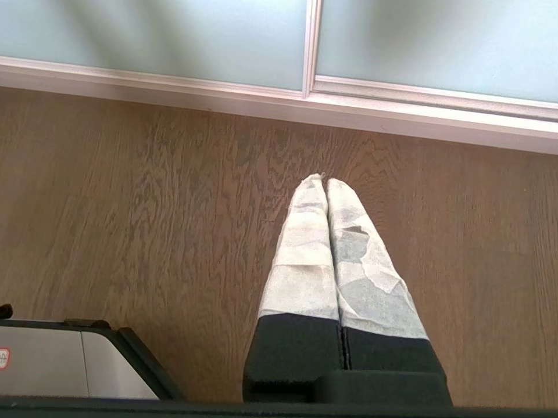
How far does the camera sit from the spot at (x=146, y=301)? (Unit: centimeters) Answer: Approximately 70.0 cm.
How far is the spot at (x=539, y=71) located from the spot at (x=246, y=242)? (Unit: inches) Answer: Roughly 22.3 in.
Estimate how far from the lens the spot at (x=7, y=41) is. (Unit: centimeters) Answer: 70.6 cm, roughly.
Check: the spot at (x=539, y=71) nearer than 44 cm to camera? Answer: no
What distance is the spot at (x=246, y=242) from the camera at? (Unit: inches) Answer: The camera is 28.6 in from the spot at (x=246, y=242).
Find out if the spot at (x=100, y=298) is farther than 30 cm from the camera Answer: yes
